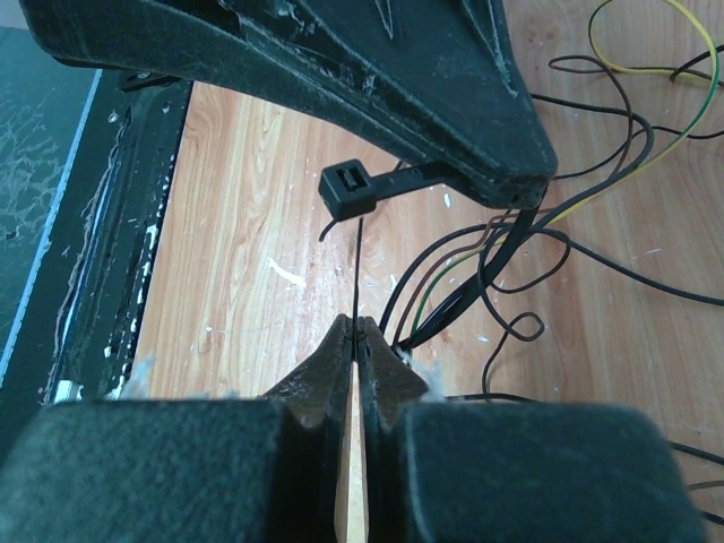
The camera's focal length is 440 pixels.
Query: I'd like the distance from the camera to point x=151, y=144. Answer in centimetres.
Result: 37.1 centimetres, roughly.
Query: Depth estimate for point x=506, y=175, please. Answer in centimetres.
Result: Roughly 7.5 centimetres.
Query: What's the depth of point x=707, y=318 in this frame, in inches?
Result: I'd say 7.5 inches.
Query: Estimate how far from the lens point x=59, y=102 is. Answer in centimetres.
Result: 44.4 centimetres or so.
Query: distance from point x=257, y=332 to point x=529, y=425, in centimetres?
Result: That's roughly 24.8 centimetres.
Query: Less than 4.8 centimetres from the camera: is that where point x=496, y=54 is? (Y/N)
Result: N
